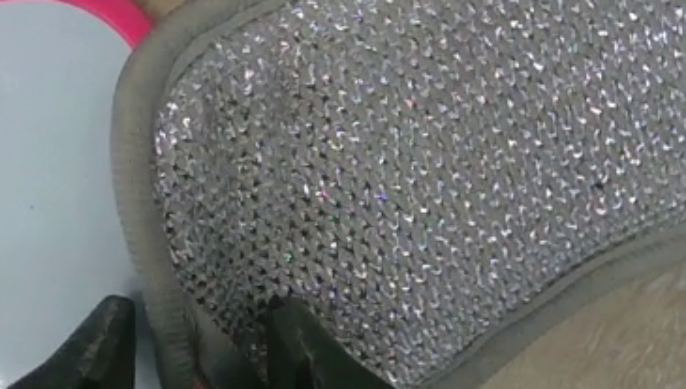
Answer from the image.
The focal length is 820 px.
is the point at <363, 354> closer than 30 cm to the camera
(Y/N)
Y

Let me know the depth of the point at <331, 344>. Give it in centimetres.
Approximately 11.7 cm.

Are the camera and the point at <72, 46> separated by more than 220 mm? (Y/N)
N

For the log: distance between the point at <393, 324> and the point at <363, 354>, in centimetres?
It's about 0.8 cm.

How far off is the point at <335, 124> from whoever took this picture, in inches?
Somewhere near 5.6 in.

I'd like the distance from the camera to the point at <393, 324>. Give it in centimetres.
Estimated at 15.2 cm.

